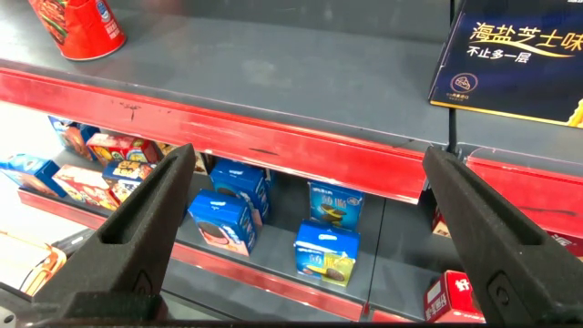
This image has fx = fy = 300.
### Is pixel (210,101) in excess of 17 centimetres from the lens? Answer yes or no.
yes

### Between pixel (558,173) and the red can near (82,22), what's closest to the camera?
Pixel (558,173) is closest.

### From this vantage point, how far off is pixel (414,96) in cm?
I'd say 26.8 centimetres.

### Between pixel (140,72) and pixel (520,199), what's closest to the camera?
Closer: pixel (520,199)

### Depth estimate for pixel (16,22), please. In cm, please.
About 40.3 centimetres from the camera.

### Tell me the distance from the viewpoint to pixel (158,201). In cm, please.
The camera is 8.5 centimetres from pixel (158,201).

